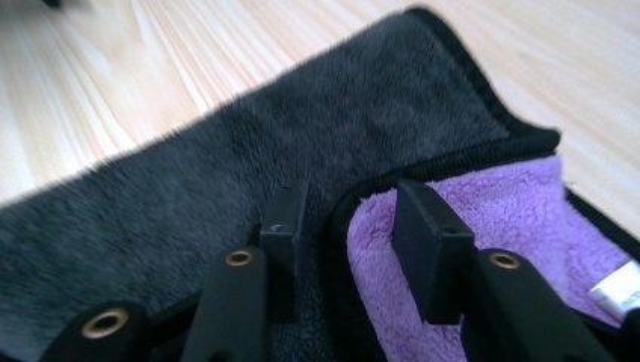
**Length of the straight line joining pixel (174, 294) and the small white label at (615, 285)?**
That's roughly 14.0 cm.

**Depth of pixel (201, 181) from the viewer?**
Around 11.7 cm.

**Report the point-to-point distance between pixel (201, 181) and the cloth at (225, 196).**
I get 1.0 cm.

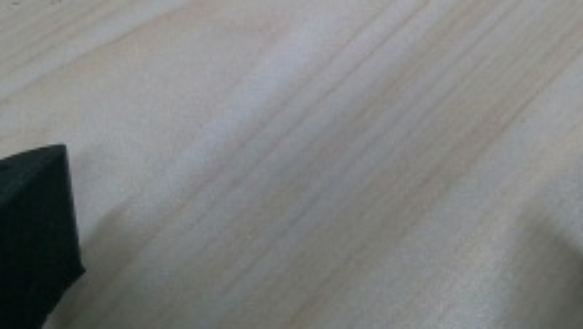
**Length of the straight line joining pixel (274, 92) and pixel (193, 298)?**
That's roughly 4.5 cm.

**Depth of pixel (121, 45) from the viewer?**
Around 11.8 cm.

**Report the point-to-point distance between pixel (178, 192) and pixel (463, 60).**
I get 6.8 cm.

